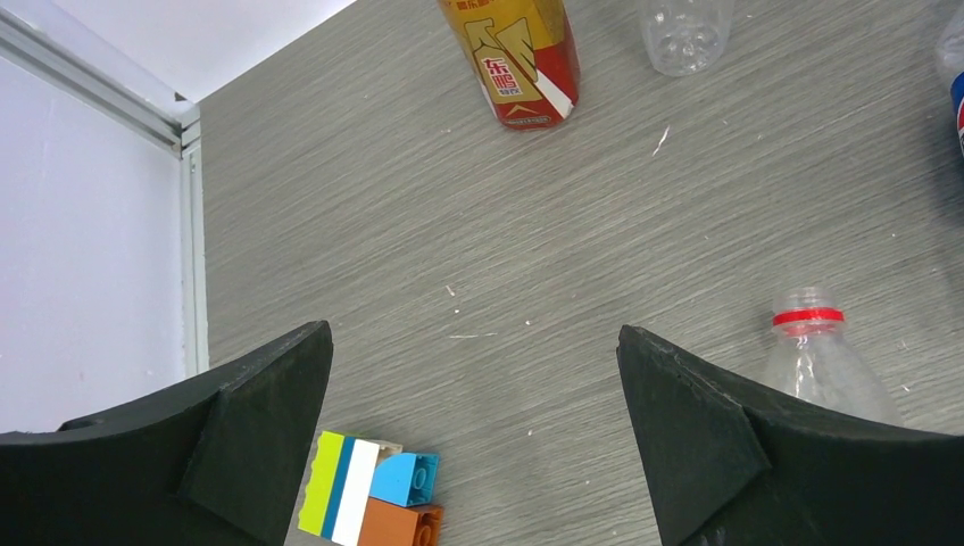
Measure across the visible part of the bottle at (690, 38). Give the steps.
Physical size ≈ 5.9 cm
Endpoints: (643, 38), (728, 38)
Size in pixels = 728 - 643 = 85 px
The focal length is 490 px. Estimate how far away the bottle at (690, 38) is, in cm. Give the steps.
Distance = focal length × physical size / size in pixels = 490 × 5.9 / 85 = 34.0 cm
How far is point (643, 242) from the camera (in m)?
0.329
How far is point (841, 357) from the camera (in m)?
0.238
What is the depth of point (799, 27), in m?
0.335
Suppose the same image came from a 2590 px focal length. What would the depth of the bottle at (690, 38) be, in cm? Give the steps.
Distance = focal length × physical size / size in pixels = 2590 × 5.9 / 85 = 179.8 cm
